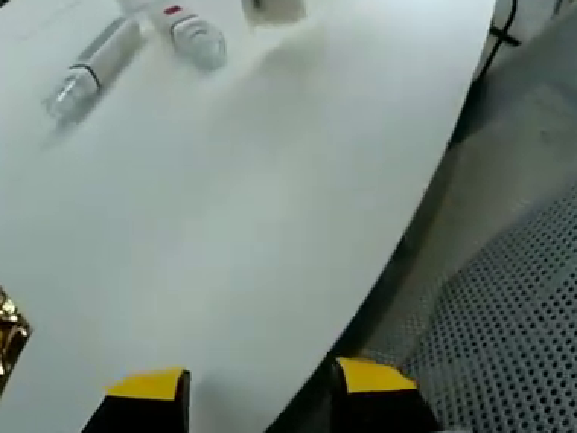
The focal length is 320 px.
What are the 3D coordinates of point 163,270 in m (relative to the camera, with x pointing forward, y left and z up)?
(0.151, 0.062, -0.027)

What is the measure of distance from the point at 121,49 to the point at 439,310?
1.003 ft

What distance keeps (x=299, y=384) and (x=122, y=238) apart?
0.118 meters

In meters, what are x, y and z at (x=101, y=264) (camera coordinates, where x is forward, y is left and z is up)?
(0.152, 0.100, -0.026)

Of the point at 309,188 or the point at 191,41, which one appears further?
the point at 191,41

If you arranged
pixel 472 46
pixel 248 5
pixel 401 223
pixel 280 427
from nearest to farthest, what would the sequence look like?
pixel 280 427, pixel 401 223, pixel 248 5, pixel 472 46

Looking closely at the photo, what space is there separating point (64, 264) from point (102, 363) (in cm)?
6.3

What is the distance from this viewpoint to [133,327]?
0.137 m

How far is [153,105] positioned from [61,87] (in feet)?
0.268

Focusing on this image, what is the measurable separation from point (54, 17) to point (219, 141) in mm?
456

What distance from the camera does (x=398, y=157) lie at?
7.20 inches

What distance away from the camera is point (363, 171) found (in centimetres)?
17.8

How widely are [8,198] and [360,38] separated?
314mm

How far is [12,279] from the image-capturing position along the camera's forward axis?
0.145 m

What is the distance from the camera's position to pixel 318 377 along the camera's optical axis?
12.9 cm

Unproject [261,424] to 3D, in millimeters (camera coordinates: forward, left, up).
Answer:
(118, 10, -89)

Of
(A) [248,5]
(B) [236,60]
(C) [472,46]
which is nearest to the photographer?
(A) [248,5]

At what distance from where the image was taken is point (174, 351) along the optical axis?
132 mm

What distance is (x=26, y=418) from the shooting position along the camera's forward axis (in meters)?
0.106

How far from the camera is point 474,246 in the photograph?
161mm

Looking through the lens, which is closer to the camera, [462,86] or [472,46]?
[462,86]

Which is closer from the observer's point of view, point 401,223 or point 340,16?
point 401,223

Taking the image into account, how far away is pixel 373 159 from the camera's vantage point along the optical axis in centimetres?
18.2
